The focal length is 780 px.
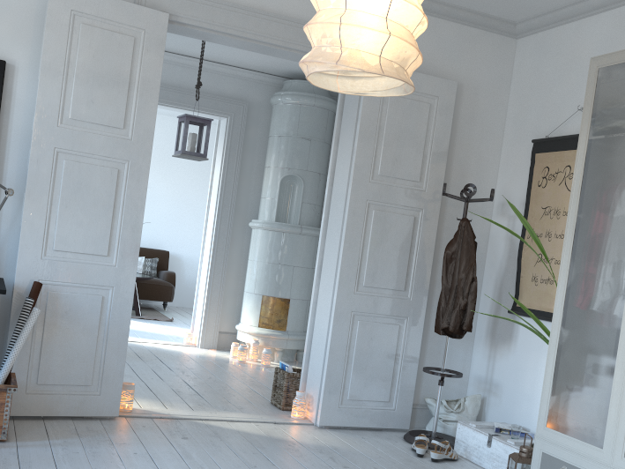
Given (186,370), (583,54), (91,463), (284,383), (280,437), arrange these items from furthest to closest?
(186,370), (284,383), (583,54), (280,437), (91,463)

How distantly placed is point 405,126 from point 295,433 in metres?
2.07

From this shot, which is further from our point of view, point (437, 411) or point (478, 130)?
point (478, 130)

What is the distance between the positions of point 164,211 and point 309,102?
472cm

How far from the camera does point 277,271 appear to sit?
7.48m

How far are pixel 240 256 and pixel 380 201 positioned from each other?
125 inches

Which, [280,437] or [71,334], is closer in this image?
[71,334]

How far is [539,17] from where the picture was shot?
5170mm

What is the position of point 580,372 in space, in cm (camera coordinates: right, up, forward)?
(201, -104, 587)

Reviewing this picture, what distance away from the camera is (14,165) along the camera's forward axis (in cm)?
426

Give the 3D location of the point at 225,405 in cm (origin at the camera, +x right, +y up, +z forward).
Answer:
(-59, -116, 525)

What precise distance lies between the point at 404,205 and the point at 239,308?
10.8 feet

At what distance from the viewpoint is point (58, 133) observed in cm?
419

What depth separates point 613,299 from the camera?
5.71 metres

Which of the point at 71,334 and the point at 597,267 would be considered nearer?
the point at 71,334

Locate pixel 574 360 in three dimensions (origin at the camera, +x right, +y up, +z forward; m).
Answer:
(1.98, -0.95, 5.95)

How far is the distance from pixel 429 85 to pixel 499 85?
0.61 metres

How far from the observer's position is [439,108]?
5.19 meters

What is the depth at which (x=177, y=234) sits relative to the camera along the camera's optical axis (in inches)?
461

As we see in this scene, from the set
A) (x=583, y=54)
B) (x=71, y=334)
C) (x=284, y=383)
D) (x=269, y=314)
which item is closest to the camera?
(x=71, y=334)

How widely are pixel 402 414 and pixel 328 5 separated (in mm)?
3599

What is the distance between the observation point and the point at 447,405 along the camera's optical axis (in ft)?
17.0

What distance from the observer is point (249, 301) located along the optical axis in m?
7.60
